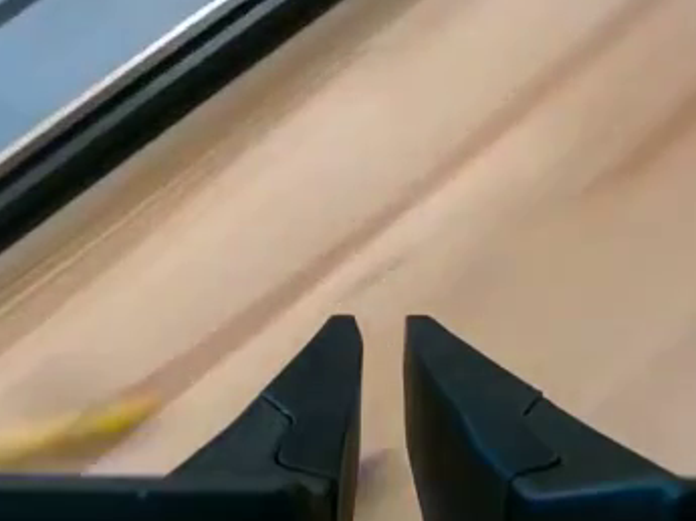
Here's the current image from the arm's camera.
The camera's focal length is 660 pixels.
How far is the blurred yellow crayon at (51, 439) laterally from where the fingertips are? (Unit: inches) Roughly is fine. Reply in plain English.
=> The side-to-side move that centers the gripper on the blurred yellow crayon at (51, 439) is 4 inches left.
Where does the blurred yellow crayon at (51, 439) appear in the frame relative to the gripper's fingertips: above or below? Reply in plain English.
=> In the frame, the blurred yellow crayon at (51, 439) is below the gripper's fingertips.
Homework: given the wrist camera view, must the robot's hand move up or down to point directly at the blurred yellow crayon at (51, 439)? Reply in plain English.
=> The gripper, to aim squarely at the blurred yellow crayon at (51, 439), must move in the image down.
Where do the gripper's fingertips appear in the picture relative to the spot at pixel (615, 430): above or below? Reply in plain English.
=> In the picture, the gripper's fingertips are above the spot at pixel (615, 430).
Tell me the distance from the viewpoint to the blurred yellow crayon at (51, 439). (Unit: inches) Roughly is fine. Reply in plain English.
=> Relative to the camera, the blurred yellow crayon at (51, 439) sits at a depth of 9 inches.
